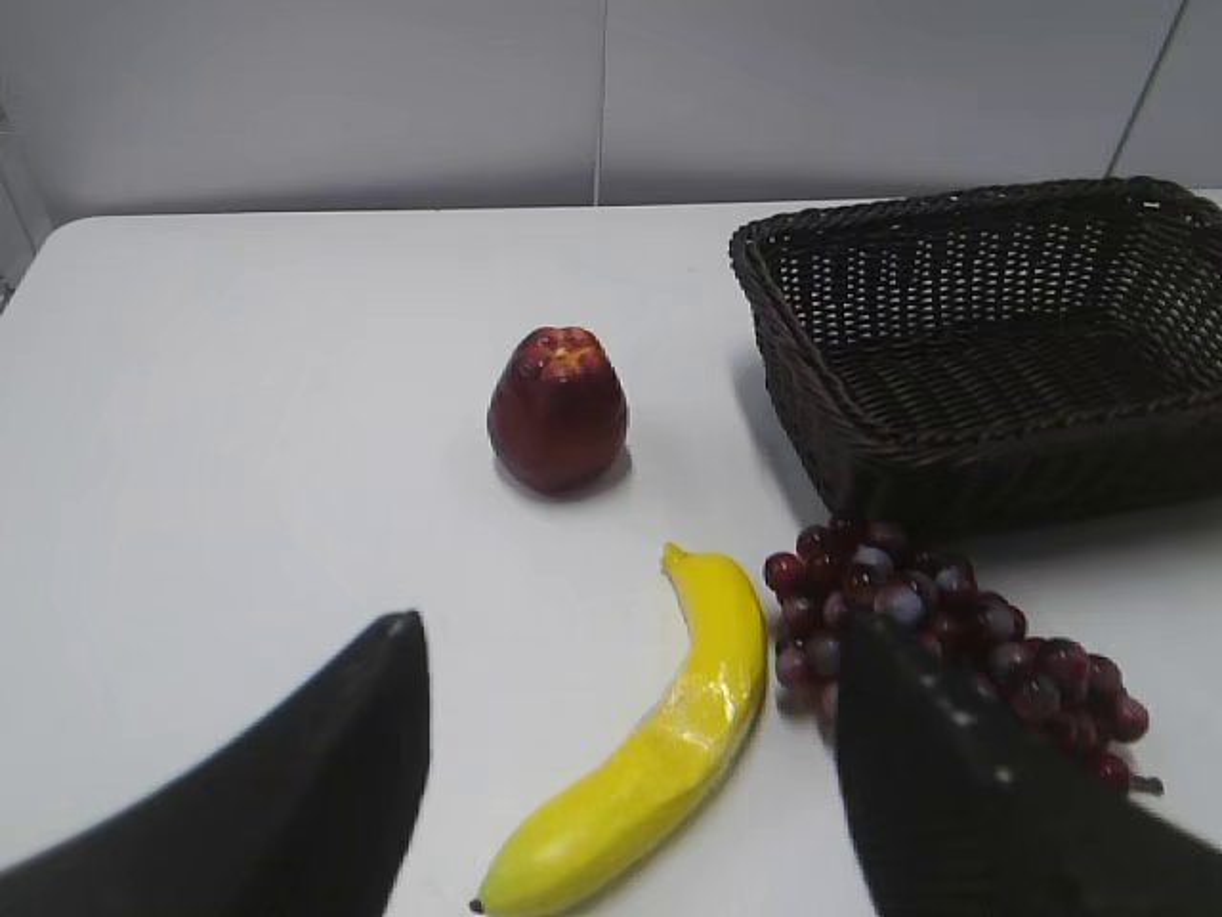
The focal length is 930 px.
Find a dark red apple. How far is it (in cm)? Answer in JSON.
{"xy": [558, 405], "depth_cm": 45.8}
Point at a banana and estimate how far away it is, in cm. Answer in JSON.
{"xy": [650, 755], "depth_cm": 36.5}
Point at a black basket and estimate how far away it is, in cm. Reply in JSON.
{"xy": [993, 335], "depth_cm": 57.6}
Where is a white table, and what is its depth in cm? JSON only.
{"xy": [251, 423], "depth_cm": 52.9}
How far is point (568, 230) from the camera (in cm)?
68.7
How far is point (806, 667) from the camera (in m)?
0.39
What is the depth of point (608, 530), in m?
0.48
